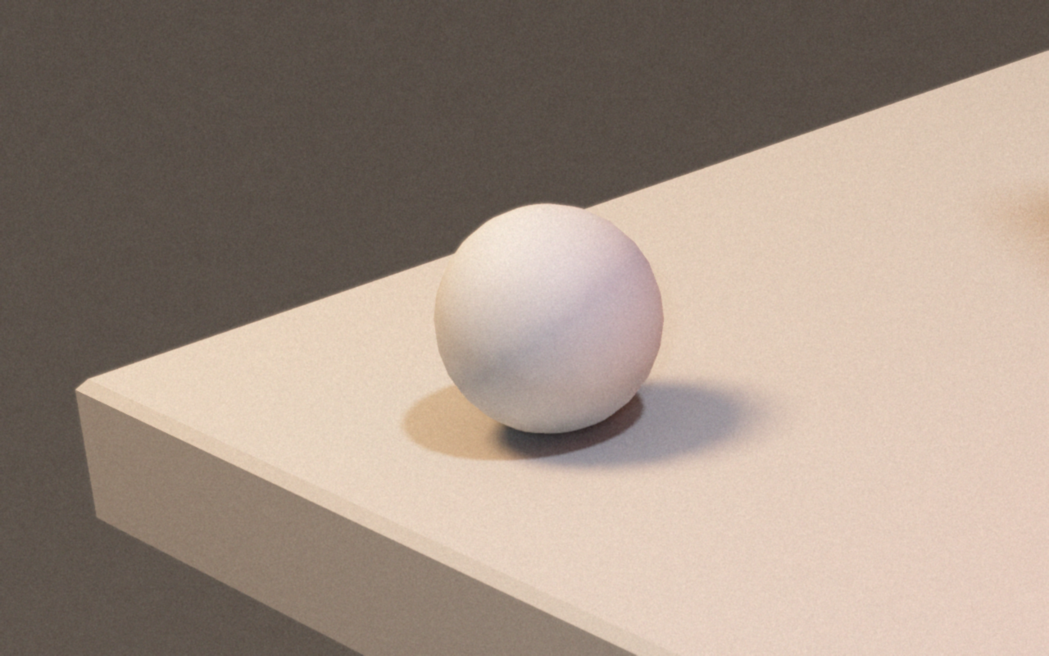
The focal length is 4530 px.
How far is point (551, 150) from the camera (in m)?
3.558
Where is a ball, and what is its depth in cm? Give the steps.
Position in the image: (548, 318)
Edges: (506, 212), (591, 425)
Span in the image = sqrt((591 - 506)^2 + (425 - 212)^2) = 229 px
Actual span ≈ 3.9 cm
Depth = focal length * actual span / span in the image = 4530 * 3.9 / 229 = 77.1 cm
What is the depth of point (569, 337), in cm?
76.7
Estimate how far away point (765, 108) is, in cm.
359.1
